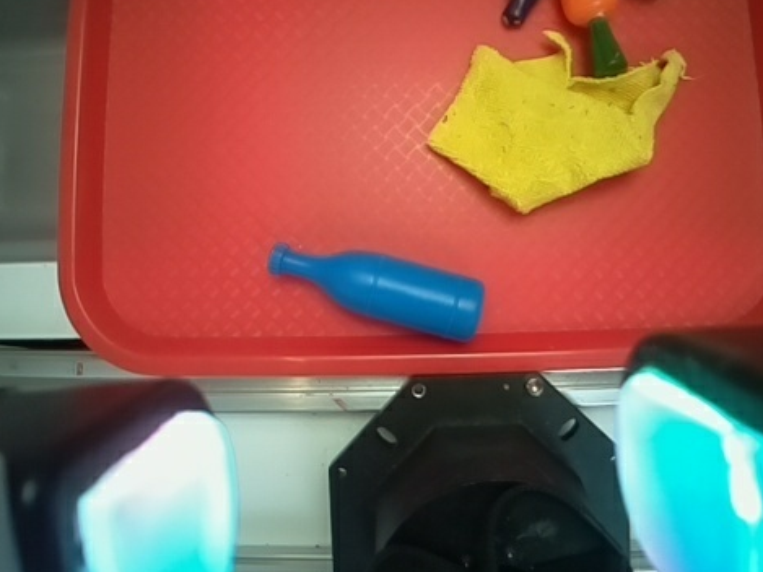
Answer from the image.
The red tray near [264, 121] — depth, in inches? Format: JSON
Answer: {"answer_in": 11.5}
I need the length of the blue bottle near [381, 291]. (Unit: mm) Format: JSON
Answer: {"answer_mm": 114}
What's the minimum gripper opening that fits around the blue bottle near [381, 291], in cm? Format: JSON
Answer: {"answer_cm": 3.3}
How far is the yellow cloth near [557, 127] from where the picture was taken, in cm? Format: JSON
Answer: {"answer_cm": 26.7}
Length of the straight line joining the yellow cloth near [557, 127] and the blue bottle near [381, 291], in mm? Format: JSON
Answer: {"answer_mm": 120}
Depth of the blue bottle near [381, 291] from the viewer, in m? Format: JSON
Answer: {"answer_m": 0.266}
